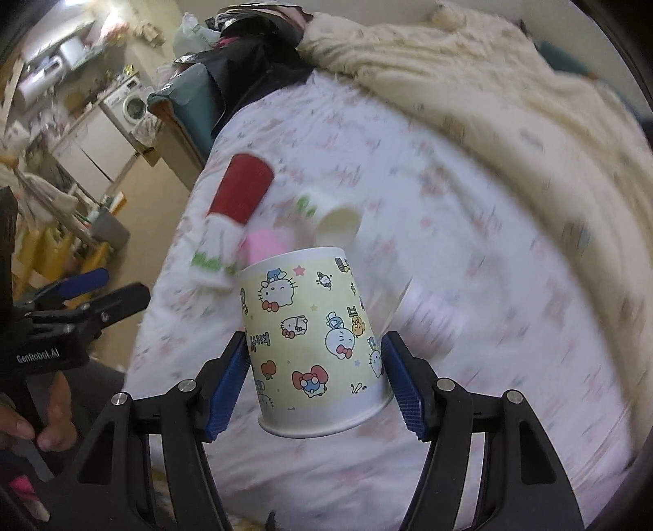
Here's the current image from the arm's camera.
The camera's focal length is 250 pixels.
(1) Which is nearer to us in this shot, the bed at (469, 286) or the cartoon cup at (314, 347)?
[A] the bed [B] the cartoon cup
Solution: B
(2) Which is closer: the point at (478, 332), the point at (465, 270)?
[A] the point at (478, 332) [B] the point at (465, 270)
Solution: A
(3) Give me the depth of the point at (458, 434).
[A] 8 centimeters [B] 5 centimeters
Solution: B
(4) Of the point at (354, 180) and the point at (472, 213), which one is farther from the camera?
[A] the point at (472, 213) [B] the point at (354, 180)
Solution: B
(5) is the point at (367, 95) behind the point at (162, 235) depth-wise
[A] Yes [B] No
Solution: B
